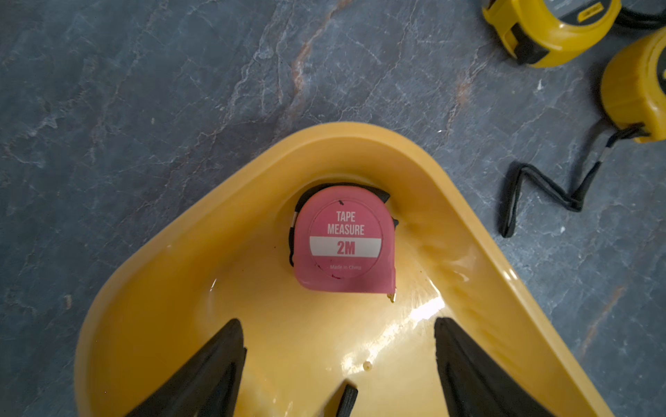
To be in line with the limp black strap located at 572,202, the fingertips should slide 16.1 centimetres right.
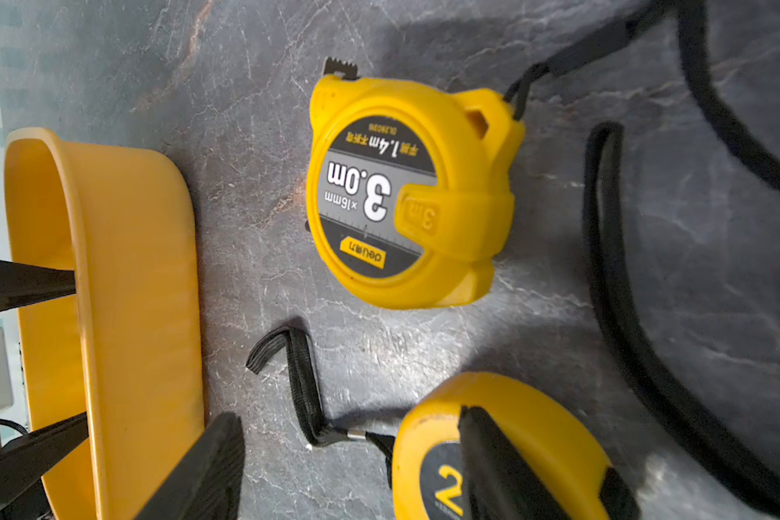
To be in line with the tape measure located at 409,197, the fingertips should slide 1.4 centimetres right.
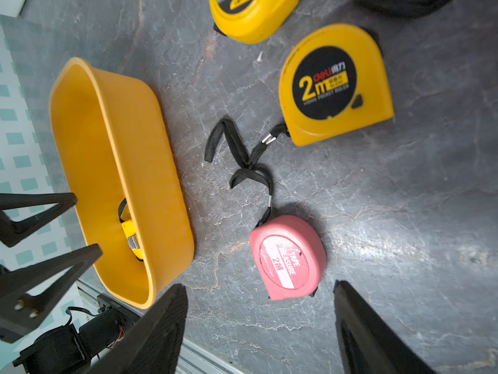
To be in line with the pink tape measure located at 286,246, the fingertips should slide 2.0 centimetres right.
